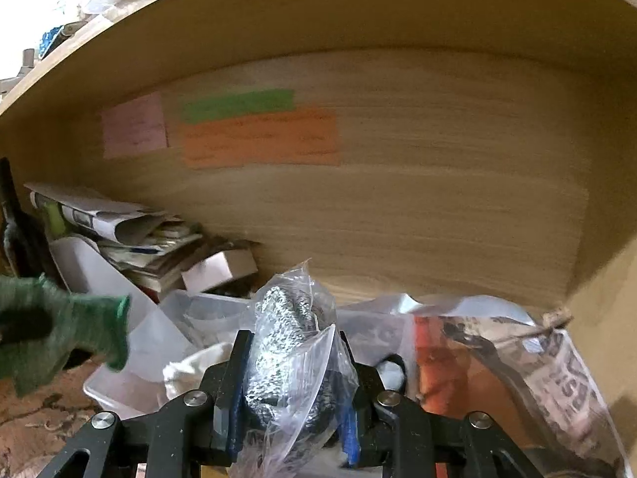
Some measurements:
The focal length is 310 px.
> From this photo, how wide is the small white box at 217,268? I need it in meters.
Roughly 0.037 meters
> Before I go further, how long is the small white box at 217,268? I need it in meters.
Roughly 0.097 meters
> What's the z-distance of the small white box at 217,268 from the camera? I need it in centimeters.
Roughly 35.5 centimeters
